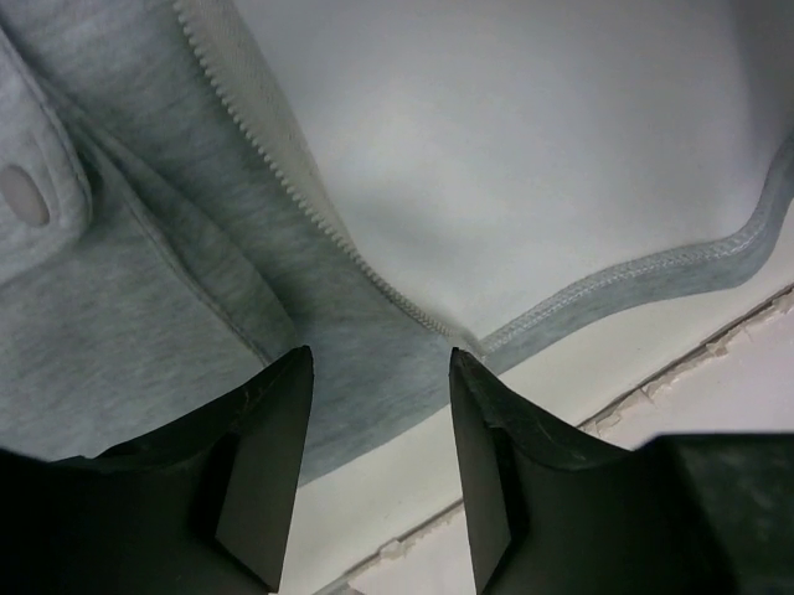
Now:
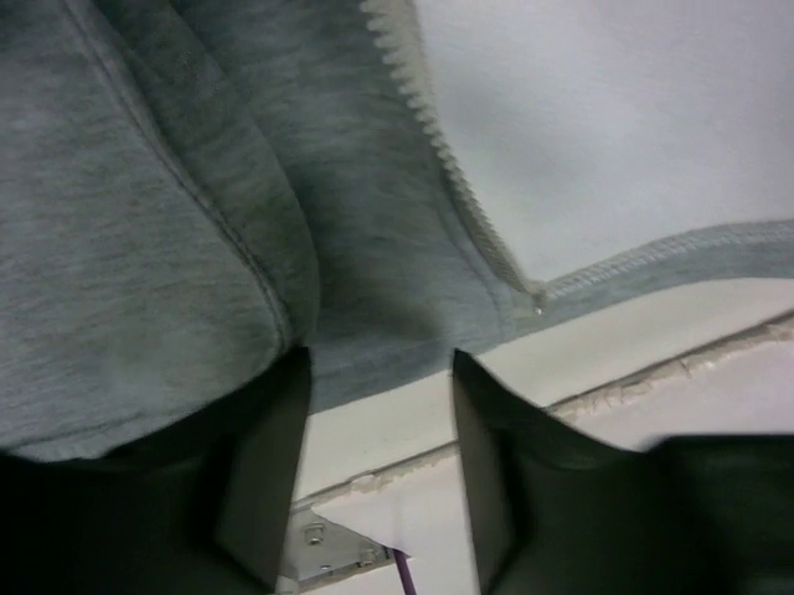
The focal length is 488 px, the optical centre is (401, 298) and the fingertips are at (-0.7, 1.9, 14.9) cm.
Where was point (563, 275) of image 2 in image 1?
[501, 327]
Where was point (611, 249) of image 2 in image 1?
[532, 300]
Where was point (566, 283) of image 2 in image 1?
[504, 333]
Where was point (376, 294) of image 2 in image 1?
[353, 362]
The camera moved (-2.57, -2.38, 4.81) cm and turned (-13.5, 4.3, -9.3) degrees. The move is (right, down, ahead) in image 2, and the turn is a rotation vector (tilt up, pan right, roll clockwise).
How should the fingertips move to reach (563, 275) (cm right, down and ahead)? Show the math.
Same point in image 1: (501, 327)
Lens distortion: small
Without the rotation = (501, 327) rotated by (13.5, -4.3, 9.3) degrees = (468, 225)
Shift in x = 468 - 563 = -95 px
Pixels from centre = 468 - 401 = 67 px
Depth = (focal length × move right - pixels from centre × move ahead) / shift = (488 × (-2.57) - 67 × 4.81) / (-95) = (-1254.16 - 322.27) / (-95) = -1576.43 / (-95) = 16.6 cm
Right of the camera = (x - centre x) × depth / focal length = (563 - 401) × 16.6 / 488 = 5.5 cm
Down from the camera = (y - centre y) × depth / focal length = (275 - 298) × 16.6 / 488 = -0.8 cm
Offset = (right, down, depth) - fingertips = (5.5, -0.8, 16.6) - (-0.7, 1.9, 14.9) = (6.2, -2.7, 1.7) cm
Between the fingers? no
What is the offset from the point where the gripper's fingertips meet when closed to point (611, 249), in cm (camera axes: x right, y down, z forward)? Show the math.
Same point in image 1: (532, 300)
Lens distortion: small
Without the rotation = (532, 300) rotated by (13.5, -4.3, 9.3) degrees = (503, 203)
Shift in x = 503 - 611 = -108 px
Pixels from centre = 503 - 401 = 102 px
Depth = (focal length × move right - pixels from centre × move ahead) / shift = (488 × (-2.57) - 102 × 4.81) / (-108) = (-1254.16 - 490.62) / (-108) = -1744.78 / (-108) = 16.2 cm
Right of the camera = (x - centre x) × depth / focal length = (611 - 401) × 16.2 / 488 = 7.0 cm
Down from the camera = (y - centre y) × depth / focal length = (249 - 298) × 16.2 / 488 = -1.6 cm
Offset = (right, down, depth) - fingertips = (7.0, -1.6, 16.2) - (-0.7, 1.9, 14.9) = (7.7, -3.5, 1.3) cm
Between the fingers? no
